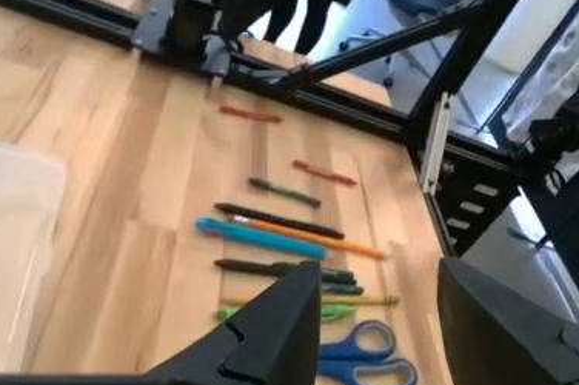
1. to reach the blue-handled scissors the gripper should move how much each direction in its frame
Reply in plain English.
Measured from the fingertips in the gripper frame, the blue-handled scissors lies 0mm left, 225mm down and 259mm forward.
